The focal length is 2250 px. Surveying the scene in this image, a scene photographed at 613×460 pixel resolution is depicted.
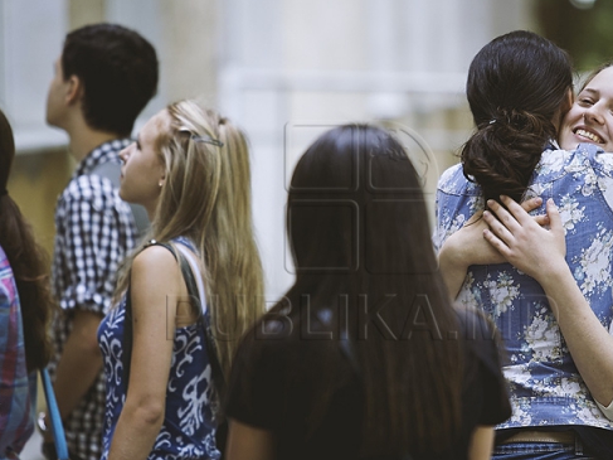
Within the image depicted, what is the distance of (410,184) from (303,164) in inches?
7.9

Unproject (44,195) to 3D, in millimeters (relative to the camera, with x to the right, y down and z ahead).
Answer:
(-1254, -163, 10831)

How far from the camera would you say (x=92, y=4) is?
41.9 ft

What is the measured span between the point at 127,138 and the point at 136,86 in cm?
20

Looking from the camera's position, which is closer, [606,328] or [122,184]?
[606,328]

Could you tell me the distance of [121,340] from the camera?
18.7ft

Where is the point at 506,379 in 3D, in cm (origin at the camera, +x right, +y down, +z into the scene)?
(43, 32, 478)

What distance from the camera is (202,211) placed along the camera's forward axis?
5.88 meters

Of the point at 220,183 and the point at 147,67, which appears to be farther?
the point at 147,67

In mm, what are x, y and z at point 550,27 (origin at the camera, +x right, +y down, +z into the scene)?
(3125, -2594, 28776)

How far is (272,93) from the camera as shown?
44.6ft

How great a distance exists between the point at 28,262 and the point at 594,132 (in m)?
1.79

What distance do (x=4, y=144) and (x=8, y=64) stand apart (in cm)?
413

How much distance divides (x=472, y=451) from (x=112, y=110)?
378 cm

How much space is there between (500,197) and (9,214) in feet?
5.96

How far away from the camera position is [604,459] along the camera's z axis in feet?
15.4

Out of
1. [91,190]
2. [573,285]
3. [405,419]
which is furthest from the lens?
[91,190]

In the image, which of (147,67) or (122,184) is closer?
(122,184)

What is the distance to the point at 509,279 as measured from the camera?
16.1ft

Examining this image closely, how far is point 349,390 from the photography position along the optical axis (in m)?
3.88

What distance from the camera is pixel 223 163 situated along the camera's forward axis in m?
5.98

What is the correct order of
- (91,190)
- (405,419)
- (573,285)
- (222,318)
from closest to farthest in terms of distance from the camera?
(405,419) → (573,285) → (222,318) → (91,190)

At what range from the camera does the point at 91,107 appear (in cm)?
770
